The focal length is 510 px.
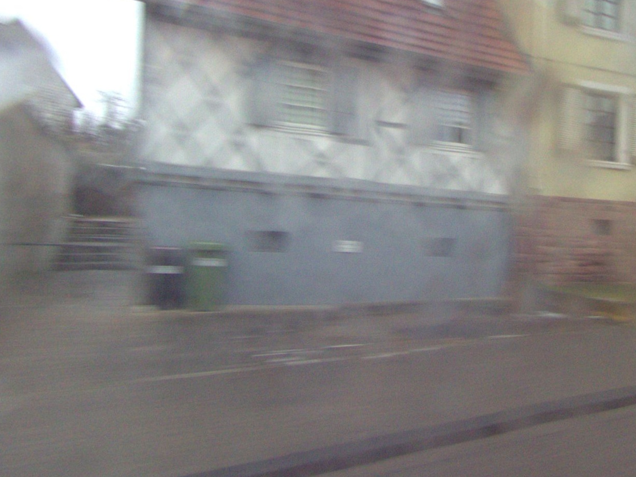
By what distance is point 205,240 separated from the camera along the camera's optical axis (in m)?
8.20

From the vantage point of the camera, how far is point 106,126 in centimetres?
2365

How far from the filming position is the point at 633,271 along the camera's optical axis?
36.4ft

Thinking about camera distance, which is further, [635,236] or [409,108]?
[635,236]

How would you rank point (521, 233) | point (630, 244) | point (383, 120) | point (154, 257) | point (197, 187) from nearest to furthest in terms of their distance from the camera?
point (154, 257) → point (197, 187) → point (383, 120) → point (521, 233) → point (630, 244)

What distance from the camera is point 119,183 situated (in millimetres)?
21139

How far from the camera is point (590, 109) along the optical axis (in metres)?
11.1

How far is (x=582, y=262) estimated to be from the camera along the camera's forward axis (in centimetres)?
1067

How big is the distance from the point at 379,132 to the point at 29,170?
7.29 m

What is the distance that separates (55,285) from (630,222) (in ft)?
39.2

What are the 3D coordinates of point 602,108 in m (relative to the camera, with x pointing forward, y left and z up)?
(11.34, -6.65, 2.93)

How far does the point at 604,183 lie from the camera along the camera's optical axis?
1086 cm

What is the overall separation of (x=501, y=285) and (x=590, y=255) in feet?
7.56

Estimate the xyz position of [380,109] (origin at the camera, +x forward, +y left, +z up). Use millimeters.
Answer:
(9326, -1169, 2298)

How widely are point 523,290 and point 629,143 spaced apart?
14.3 ft

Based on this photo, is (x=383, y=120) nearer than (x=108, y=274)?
Yes

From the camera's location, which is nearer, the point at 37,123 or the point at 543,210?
the point at 543,210

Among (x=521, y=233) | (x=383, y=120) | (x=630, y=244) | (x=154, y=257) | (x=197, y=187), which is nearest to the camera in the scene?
(x=154, y=257)

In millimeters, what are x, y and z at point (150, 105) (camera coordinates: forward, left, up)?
(8264, 2621, 2018)

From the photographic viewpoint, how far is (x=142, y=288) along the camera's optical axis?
848cm

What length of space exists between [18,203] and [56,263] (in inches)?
85.4

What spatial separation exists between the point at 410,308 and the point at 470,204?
8.11 ft

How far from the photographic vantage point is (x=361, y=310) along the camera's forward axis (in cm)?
828
